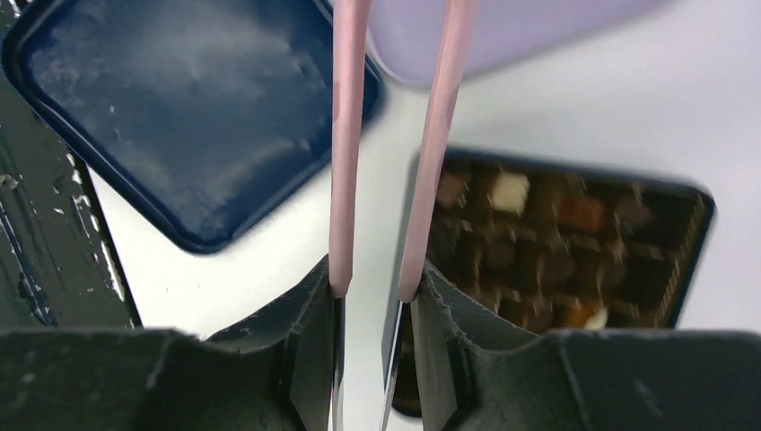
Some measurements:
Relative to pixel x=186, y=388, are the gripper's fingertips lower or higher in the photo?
The gripper's fingertips are higher in the photo.
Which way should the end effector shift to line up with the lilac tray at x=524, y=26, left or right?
Right!
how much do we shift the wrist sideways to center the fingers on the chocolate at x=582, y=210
13.5 centimetres to the right, roughly.
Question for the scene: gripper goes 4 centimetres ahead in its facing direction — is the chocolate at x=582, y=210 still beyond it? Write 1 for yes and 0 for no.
1
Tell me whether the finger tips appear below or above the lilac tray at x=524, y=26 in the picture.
The finger tips appear below the lilac tray at x=524, y=26 in the picture.
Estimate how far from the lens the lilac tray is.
Close to 25.6 centimetres.
